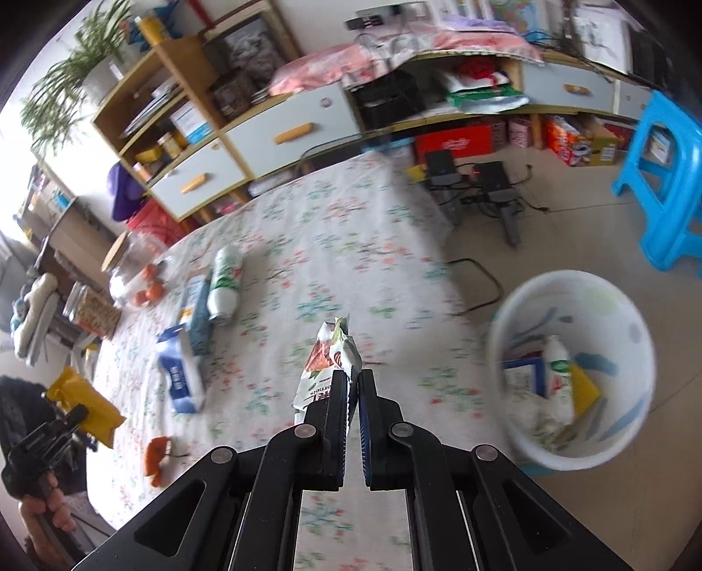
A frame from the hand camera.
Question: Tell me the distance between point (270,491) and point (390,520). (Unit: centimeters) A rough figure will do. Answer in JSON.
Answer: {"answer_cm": 16}

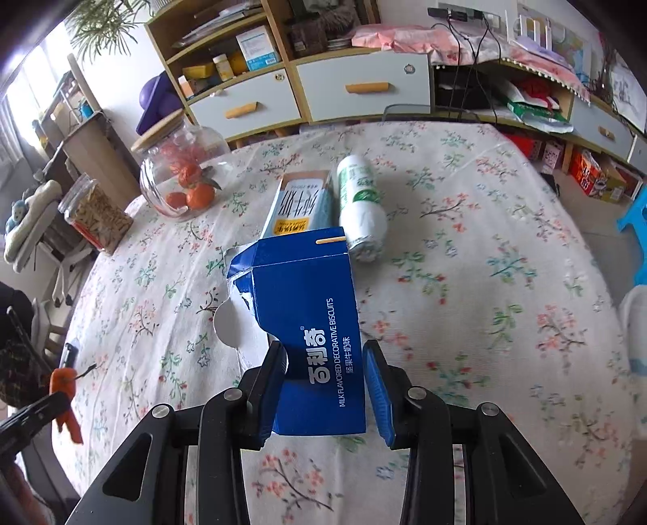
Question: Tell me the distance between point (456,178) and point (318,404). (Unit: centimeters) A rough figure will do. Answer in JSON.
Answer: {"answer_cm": 25}

